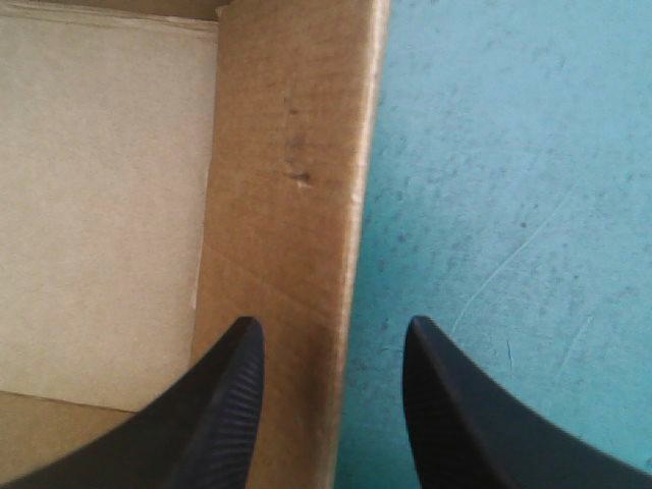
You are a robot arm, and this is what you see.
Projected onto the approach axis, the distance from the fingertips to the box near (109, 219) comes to 4in.
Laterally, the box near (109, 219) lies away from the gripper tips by 4in left.
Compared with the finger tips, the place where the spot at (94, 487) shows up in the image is lower.
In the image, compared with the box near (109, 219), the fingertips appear lower.
